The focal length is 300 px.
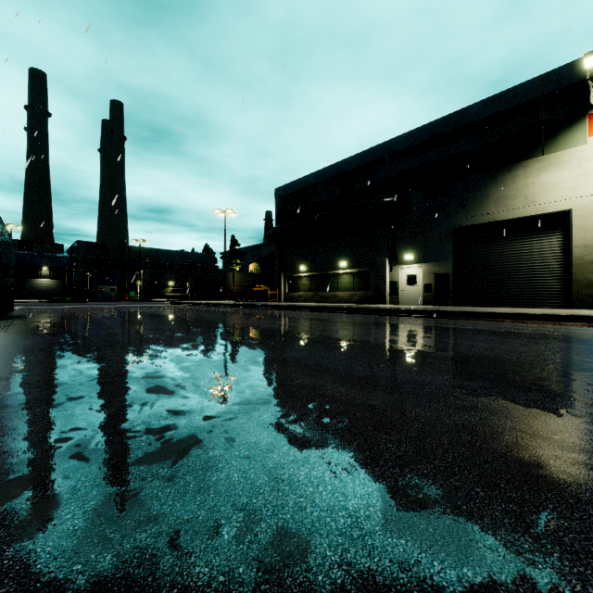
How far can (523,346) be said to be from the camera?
4.88m

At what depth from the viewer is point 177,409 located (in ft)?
7.04

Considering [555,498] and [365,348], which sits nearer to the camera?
[555,498]

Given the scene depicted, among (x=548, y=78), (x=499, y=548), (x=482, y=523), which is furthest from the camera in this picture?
(x=548, y=78)

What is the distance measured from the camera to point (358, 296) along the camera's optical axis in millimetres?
21734

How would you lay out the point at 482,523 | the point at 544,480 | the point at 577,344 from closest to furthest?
the point at 482,523
the point at 544,480
the point at 577,344

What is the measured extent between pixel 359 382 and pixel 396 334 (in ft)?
12.9

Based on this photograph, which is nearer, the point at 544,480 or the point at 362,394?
the point at 544,480

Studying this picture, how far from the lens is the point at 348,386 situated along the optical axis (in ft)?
8.77

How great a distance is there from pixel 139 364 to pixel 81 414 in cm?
155

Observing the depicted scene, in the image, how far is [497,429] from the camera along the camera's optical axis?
1817 millimetres

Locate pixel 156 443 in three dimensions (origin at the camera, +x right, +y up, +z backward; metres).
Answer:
(-0.78, -0.82, -1.65)

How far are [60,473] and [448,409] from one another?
91.5 inches

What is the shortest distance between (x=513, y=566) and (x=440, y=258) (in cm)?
1855

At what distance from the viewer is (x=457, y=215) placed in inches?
660

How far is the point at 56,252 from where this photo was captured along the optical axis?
2211 inches

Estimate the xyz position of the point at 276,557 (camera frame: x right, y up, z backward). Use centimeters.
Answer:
(-6, -81, -93)

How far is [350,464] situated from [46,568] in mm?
1150

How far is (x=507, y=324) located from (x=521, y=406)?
773 centimetres

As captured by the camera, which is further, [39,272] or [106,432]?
[39,272]

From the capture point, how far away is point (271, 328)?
7559mm

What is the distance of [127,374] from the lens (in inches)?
121

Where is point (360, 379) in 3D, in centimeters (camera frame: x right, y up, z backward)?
(63, -82, -291)
